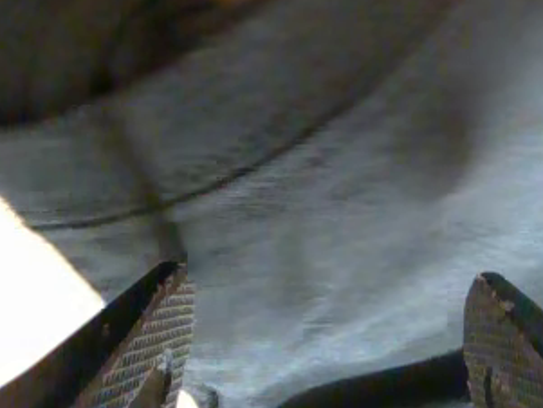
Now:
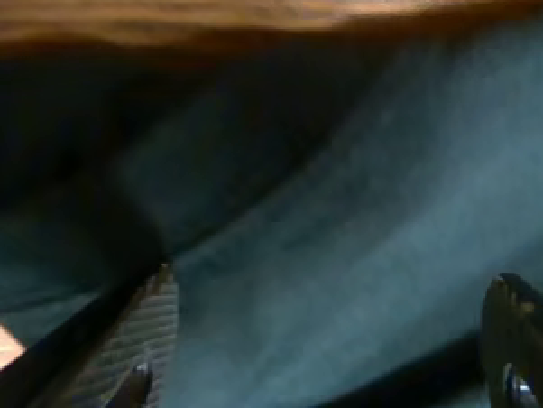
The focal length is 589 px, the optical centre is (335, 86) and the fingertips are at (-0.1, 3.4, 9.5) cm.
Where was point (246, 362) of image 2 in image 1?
[293, 315]
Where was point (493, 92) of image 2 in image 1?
out of view
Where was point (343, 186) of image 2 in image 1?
[393, 139]
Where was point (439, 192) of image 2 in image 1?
[510, 158]
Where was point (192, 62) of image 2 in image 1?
out of view
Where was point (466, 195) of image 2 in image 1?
out of view
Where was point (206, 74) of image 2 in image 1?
[254, 5]
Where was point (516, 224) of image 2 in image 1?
out of view
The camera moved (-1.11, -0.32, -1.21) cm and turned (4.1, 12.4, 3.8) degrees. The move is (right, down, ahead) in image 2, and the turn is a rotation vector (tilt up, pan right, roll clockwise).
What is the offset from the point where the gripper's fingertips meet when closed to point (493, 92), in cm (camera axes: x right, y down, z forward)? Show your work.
Same point in image 1: out of view, so can't triangulate
Estimated depth ≈ 13.2 cm
Right of the camera = (x - centre x) × depth / focal length = (493 - 335) × 13.2 / 589 = 3.5 cm
Down from the camera = (y - centre y) × depth / focal length = (92 - 86) × 13.2 / 589 = 0.1 cm
From the fingertips = (right, down, depth) - fingertips = (3.5, 0.1, 13.2) - (-0.1, 3.4, 9.5) = (3.6, -3.3, 3.7) cm
Between the fingers? no
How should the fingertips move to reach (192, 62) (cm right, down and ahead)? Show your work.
Same point in image 1: out of view, so can't triangulate
Estimated depth ≈ 11.9 cm
Right of the camera = (x - centre x) × depth / focal length = (192 - 335) × 11.9 / 589 = -2.9 cm
Down from the camera = (y - centre y) × depth / focal length = (62 - 86) × 11.9 / 589 = -0.5 cm
From the fingertips = (right, down, depth) - fingertips = (-2.9, -0.5, 11.9) - (-0.1, 3.4, 9.5) = (-2.8, -3.9, 2.4) cm
Between the fingers? no
